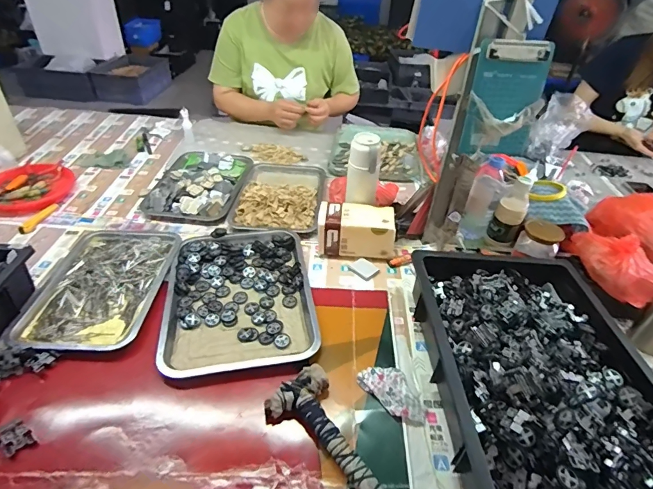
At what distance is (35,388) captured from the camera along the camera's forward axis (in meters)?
0.603

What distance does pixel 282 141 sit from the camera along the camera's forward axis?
4.521ft

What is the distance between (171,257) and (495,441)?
65.6 centimetres

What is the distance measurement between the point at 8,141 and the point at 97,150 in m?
0.211

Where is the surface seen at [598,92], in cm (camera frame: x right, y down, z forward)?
(93.2, -52.1, 136.9)

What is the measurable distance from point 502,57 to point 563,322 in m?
0.434

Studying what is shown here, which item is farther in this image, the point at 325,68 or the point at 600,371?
the point at 325,68

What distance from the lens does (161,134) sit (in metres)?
1.280

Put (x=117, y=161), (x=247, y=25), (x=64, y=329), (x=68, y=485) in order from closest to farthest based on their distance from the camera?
(x=68, y=485)
(x=64, y=329)
(x=117, y=161)
(x=247, y=25)

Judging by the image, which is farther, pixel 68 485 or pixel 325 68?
pixel 325 68

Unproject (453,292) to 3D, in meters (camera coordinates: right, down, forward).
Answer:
(0.209, 0.079, 0.660)

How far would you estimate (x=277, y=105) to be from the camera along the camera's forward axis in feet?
4.235

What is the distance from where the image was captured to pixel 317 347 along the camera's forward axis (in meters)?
0.647

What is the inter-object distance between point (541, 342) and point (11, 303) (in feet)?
2.799

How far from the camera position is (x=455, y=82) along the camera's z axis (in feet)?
2.300

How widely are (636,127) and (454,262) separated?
3.615ft

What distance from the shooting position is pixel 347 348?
675mm

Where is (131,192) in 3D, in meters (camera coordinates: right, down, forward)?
(-0.509, -0.136, 1.046)

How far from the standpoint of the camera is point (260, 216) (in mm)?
938

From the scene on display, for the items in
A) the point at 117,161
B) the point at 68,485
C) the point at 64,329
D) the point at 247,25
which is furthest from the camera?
the point at 247,25

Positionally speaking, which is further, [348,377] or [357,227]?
[357,227]

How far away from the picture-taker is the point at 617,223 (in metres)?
0.915

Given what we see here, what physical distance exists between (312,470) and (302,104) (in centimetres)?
104.8
